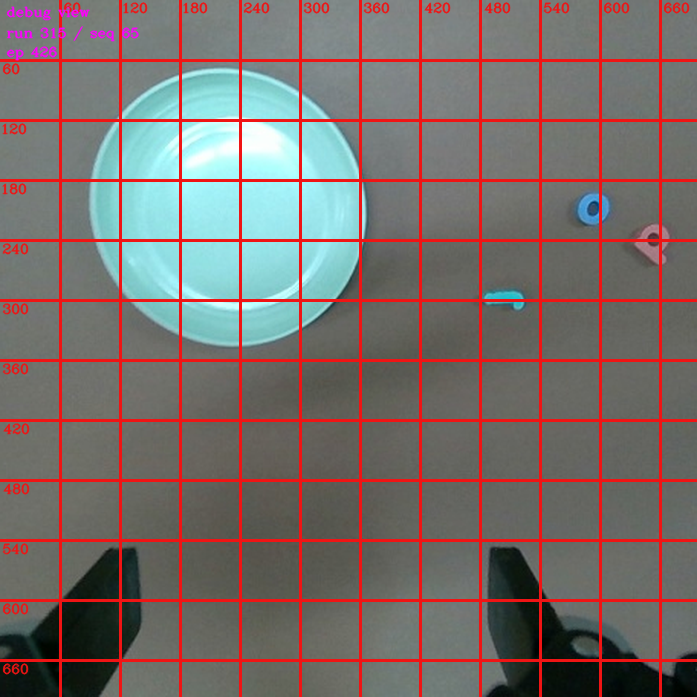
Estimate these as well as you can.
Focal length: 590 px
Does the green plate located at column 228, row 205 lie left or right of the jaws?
Left.
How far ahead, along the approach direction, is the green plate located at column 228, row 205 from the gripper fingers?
About 0.293 metres.
